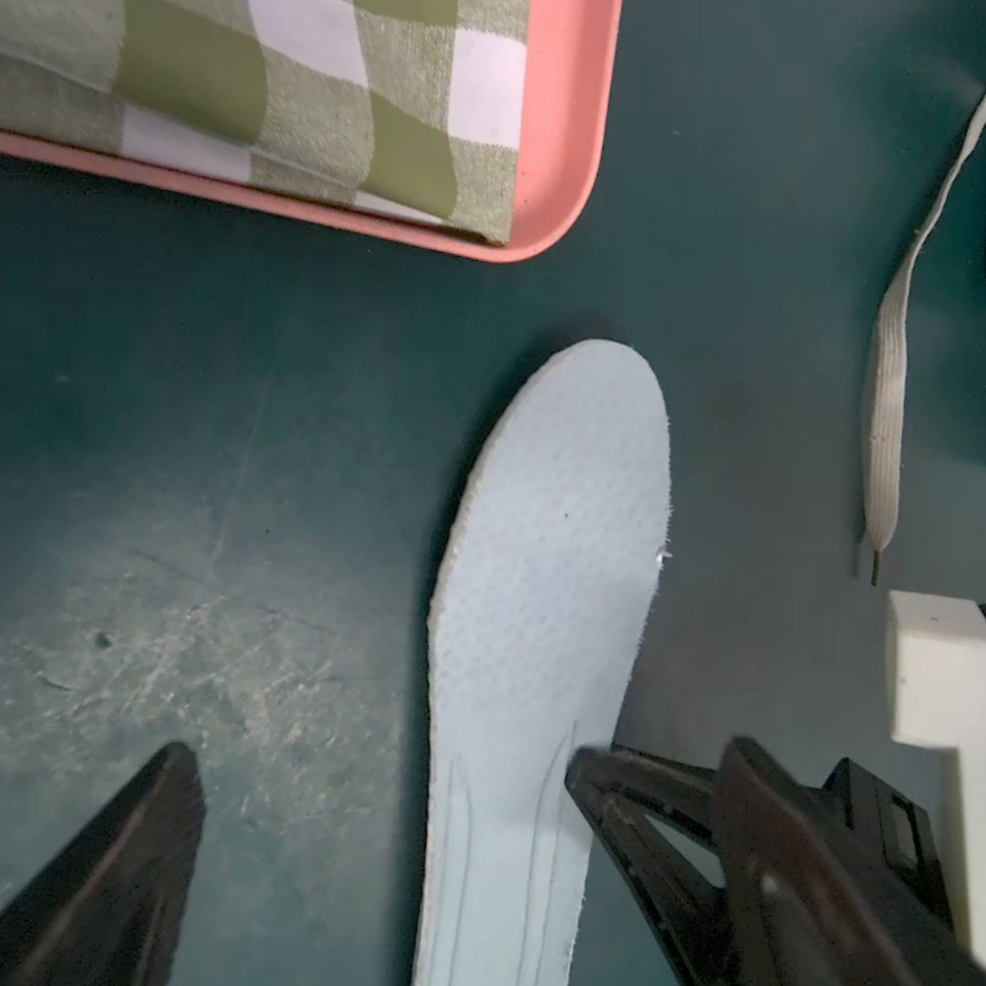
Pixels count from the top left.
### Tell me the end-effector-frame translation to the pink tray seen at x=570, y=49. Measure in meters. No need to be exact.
right by 0.03, then up by 0.09, then forward by 0.15

